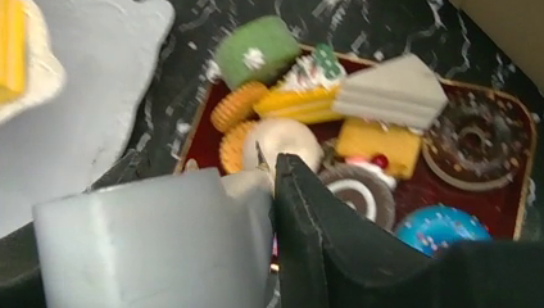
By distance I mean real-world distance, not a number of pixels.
The segment joining the spot at (80, 87) and the spot at (376, 194) has a length of 26.3 cm.
The spot at (467, 191) appears at a camera distance of 40.3 cm.
A straight line from the spot at (49, 216) to the spot at (467, 191) would be 36.4 cm long.
